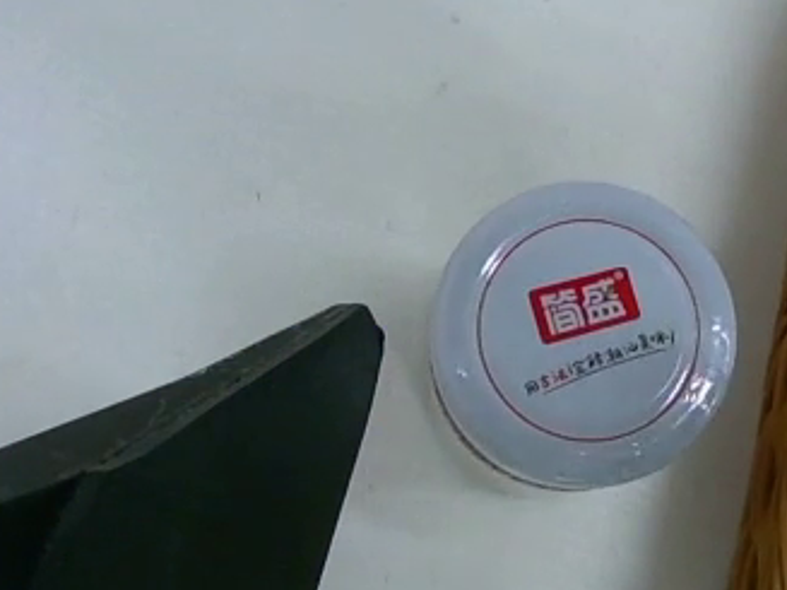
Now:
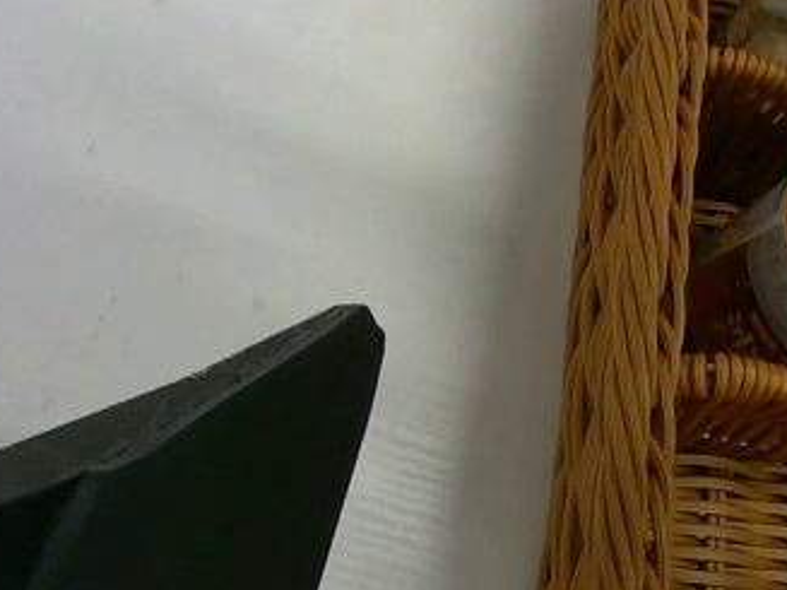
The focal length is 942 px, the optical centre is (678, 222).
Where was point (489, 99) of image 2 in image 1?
[710, 168]
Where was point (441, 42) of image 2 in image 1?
[671, 113]
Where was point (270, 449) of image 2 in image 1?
on the gripper
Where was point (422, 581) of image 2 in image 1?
out of view
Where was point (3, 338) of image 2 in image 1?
hidden
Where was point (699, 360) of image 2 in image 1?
out of view
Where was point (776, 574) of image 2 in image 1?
out of view
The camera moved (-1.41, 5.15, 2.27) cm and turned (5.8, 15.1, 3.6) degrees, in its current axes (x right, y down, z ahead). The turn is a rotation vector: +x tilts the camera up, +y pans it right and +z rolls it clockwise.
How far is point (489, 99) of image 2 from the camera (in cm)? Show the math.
Match in image 1: (710, 168)
Lens distortion: small
Without the rotation = (710, 168) rotated by (-5.8, -15.1, -3.6) degrees = (457, 270)
Disparity in y = 270 - 99 = 171 px
Pixels from centre = 270 - 222 = 48 px
Depth = (focal length * move down - pixels from centre * move ahead) / disparity = (942 * 5.15 - 48 * 2.27) / 171 = (4851.3 - 108.96) / 171 = 4742.34 / 171 = 27.7 cm
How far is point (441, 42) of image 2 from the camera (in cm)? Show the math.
Match in image 1: (671, 113)
Lens distortion: small
Without the rotation = (671, 113) rotated by (-5.8, -15.1, -3.6) degrees = (413, 216)
Disparity in y = 216 - 42 = 174 px
Pixels from centre = 216 - 222 = -6 px
Depth = (focal length * move down - pixels from centre * move ahead) / disparity = (942 * 5.15 - (-6) * 2.27) / 174 = (4851.3 - (-13.62)) / 174 = 4864.92 / 174 = 28.0 cm
